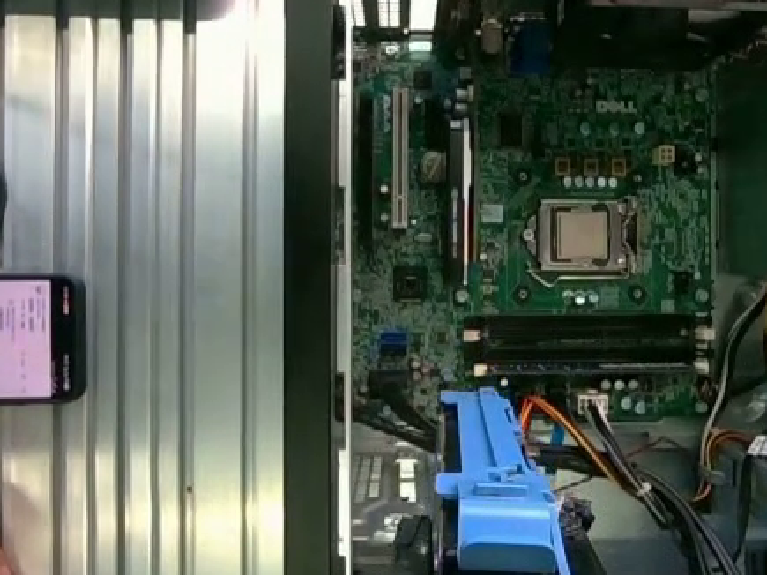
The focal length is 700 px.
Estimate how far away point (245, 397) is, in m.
0.449
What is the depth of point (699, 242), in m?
0.454
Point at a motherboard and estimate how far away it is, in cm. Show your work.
Location: (535, 221)
Edge pixels: (530, 392), (535, 75)
Size in the image = sqrt((535 - 530)^2 + (392 - 75)^2) = 317 px
True size: about 20.1 cm
Distance = focal length * true size / size in the image = 700 * 20.1 / 317 = 44.4 cm
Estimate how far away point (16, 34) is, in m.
0.439
